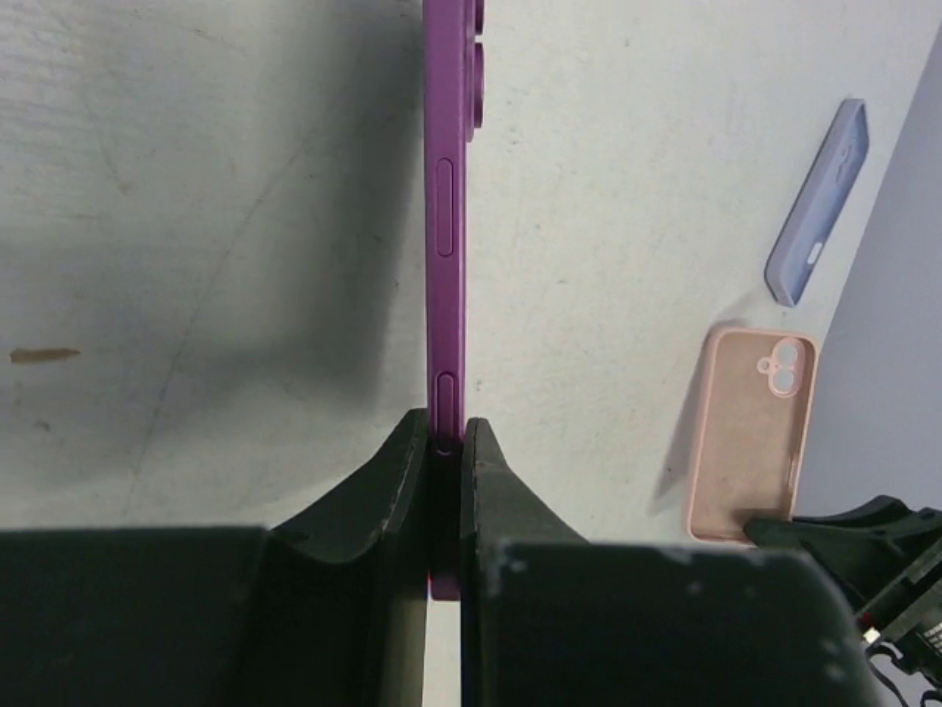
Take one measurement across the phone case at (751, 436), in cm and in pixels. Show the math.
True size ~ 7.6 cm
Endpoints: (695, 429), (804, 444)
Size in the image = sqrt((804 - 695)**2 + (444 - 429)**2) = 110 px
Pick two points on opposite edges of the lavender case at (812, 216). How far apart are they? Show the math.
True size ~ 15.9 cm
Endpoints: (775, 296), (865, 106)
Size in the image = sqrt((865 - 775)**2 + (296 - 106)**2) = 210 px
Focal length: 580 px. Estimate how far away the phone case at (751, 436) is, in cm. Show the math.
Depth = focal length * true size / size in the image = 580 * 7.6 / 110 = 40.1 cm
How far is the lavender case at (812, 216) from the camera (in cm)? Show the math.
Depth = focal length * true size / size in the image = 580 * 15.9 / 210 = 43.9 cm
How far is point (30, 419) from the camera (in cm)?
12.6
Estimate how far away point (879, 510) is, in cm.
39.9
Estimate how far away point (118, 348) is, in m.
0.134
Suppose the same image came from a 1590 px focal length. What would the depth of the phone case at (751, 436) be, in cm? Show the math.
Depth = focal length * true size / size in the image = 1590 * 7.6 / 110 = 109.9 cm
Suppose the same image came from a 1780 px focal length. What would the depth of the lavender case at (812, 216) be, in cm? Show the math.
Depth = focal length * true size / size in the image = 1780 * 15.9 / 210 = 134.8 cm
